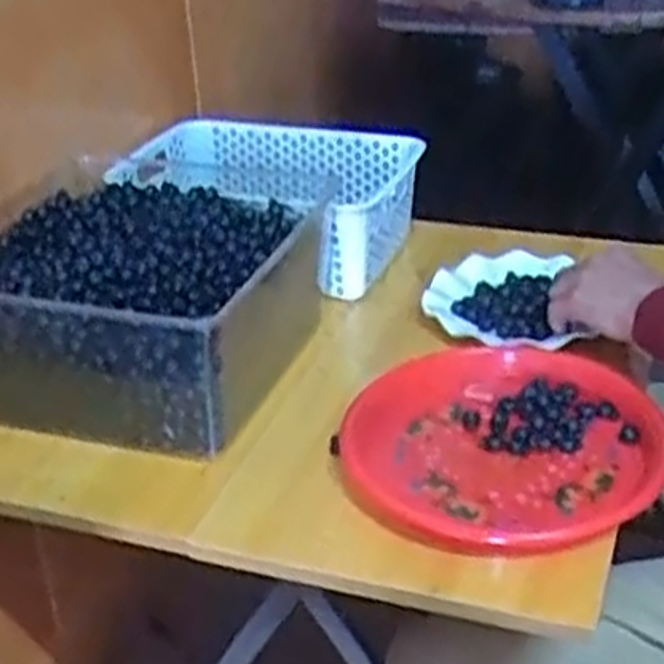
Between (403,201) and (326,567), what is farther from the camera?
(403,201)

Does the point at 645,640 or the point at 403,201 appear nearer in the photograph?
the point at 645,640

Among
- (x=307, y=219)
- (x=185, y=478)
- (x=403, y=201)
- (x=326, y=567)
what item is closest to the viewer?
(x=326, y=567)

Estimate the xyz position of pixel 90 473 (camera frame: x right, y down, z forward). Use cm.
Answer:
(-19.9, 11.6, 88.4)

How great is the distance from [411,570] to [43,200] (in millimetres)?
522

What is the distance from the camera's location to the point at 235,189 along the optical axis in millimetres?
1058

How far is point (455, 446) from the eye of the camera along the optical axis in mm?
868

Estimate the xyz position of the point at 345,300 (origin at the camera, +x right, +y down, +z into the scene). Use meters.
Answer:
(0.014, -0.032, 1.092)

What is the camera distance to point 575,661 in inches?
32.61

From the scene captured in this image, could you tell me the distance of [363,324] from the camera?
1.12 metres

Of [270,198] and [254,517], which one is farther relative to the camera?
[270,198]

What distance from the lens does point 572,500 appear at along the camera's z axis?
2.616ft

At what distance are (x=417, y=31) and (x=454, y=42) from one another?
7.1cm

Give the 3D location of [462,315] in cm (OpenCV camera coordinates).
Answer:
(12.6, -1.6, 103.3)

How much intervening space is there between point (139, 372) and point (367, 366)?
1.012ft

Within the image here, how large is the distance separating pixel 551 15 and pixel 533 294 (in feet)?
1.26

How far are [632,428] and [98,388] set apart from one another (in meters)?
0.44

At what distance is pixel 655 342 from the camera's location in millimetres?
837

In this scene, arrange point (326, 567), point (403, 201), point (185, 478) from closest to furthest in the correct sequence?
point (326, 567) < point (185, 478) < point (403, 201)

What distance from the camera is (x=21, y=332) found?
87.6cm

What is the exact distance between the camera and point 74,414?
915 millimetres

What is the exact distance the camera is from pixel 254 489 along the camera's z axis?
0.87 m

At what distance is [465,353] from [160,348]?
27.4 cm
